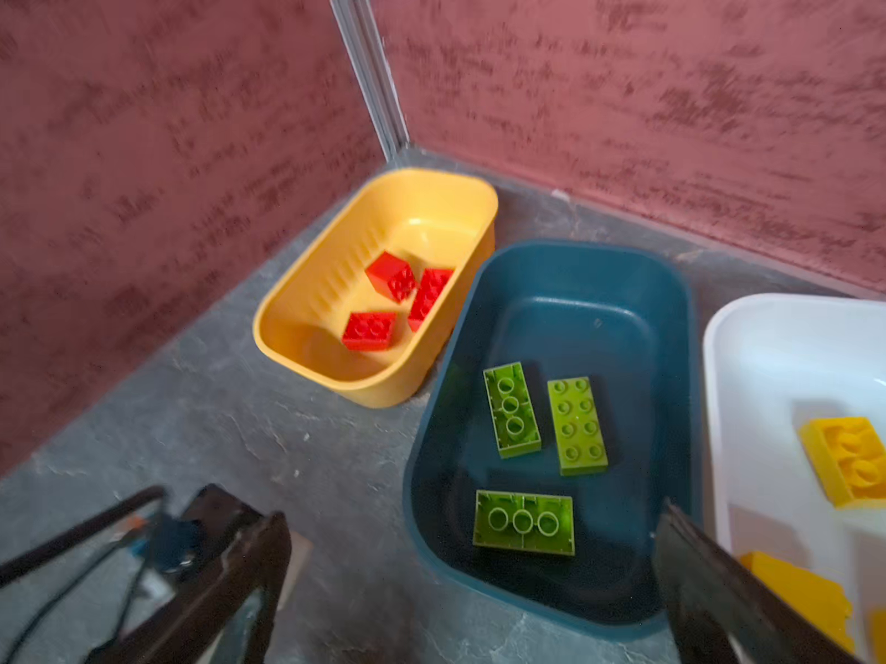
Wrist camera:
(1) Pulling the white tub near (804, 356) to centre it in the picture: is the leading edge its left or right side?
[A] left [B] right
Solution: [A] left
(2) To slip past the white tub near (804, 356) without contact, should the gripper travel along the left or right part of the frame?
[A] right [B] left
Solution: [B] left
